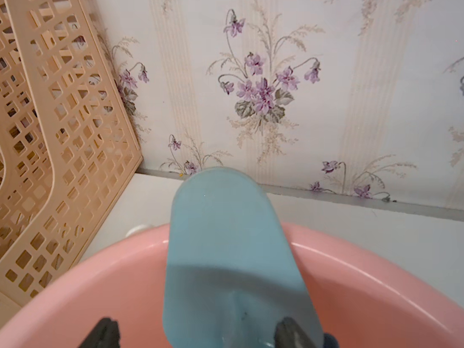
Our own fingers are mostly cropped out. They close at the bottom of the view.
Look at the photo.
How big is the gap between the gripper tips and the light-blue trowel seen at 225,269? 4.1 centimeters
